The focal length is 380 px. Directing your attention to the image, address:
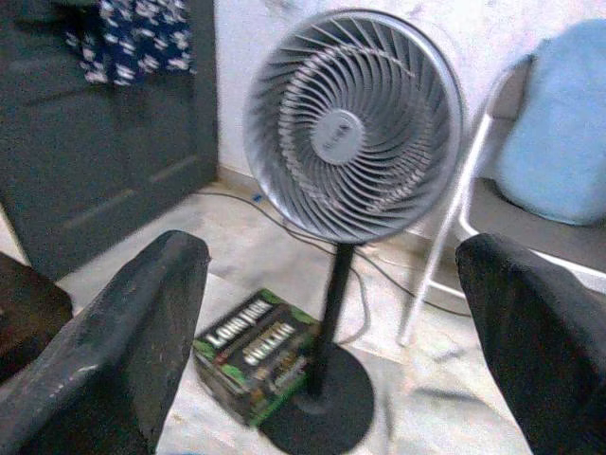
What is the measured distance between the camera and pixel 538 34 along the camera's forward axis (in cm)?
92.5

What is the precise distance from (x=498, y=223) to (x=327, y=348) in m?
0.463

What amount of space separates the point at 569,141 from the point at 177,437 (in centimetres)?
106.0

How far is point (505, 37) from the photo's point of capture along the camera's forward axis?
955 mm

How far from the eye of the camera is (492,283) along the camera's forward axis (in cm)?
8.3

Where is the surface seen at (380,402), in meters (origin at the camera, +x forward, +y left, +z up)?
(0.882, -0.178, -0.404)

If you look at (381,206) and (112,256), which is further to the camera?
(112,256)

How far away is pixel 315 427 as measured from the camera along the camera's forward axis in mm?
811

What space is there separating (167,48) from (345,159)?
860mm

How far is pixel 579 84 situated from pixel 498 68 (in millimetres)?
205

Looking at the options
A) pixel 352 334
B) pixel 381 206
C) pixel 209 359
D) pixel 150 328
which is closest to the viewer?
pixel 150 328

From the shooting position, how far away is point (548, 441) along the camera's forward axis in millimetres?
68

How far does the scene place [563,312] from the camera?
0.064m

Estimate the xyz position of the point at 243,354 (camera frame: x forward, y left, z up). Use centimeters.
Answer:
(79.0, 12.0, -26.3)

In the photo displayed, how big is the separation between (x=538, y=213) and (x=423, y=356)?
0.446 metres

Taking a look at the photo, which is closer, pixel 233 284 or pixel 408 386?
pixel 408 386

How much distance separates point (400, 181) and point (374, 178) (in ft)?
0.093

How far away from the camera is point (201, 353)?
31.56 inches

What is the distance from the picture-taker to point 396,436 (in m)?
0.826

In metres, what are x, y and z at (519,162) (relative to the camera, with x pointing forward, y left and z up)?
(0.920, -0.521, 0.152)

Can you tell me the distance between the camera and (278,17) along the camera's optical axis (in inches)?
46.51

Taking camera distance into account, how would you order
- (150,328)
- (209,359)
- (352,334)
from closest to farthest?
(150,328) → (209,359) → (352,334)

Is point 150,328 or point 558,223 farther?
point 558,223
